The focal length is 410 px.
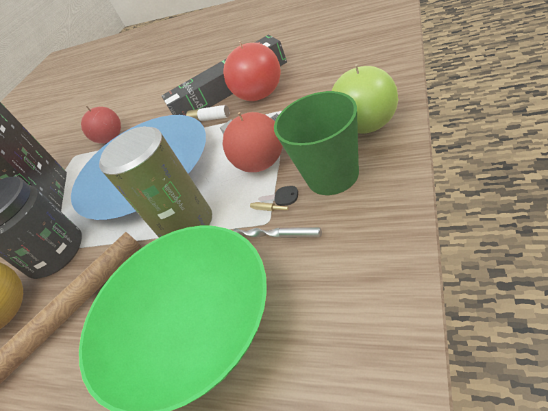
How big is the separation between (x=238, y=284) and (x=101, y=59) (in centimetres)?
82.0

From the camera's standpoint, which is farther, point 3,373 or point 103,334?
point 3,373

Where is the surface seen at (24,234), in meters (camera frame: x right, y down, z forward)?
(-0.271, 0.032, 0.440)

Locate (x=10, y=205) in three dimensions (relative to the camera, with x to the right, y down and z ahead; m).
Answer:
(-0.276, 0.000, 0.426)

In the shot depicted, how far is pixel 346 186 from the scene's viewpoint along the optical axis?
421mm

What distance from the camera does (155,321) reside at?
386 mm

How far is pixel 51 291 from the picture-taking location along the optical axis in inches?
18.51

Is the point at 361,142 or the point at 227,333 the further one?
the point at 361,142

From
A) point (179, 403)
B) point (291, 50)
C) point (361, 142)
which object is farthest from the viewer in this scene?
point (291, 50)

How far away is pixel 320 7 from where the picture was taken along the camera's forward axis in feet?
2.478

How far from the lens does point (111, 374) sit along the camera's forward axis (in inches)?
13.23

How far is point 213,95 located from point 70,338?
15.41 inches

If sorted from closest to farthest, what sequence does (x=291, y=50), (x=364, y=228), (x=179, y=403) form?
(x=179, y=403)
(x=364, y=228)
(x=291, y=50)

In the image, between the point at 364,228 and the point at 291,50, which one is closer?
the point at 364,228

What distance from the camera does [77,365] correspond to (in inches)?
15.25

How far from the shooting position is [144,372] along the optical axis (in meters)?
0.347

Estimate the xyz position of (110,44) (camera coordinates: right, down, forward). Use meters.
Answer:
(-0.413, -0.408, 1.025)

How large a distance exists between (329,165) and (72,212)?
0.383 meters

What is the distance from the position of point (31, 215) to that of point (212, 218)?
19.6 cm

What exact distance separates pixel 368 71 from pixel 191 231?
9.90 inches

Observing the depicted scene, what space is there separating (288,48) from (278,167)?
300mm

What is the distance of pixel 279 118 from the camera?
0.409 meters

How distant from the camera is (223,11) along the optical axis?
0.915 metres
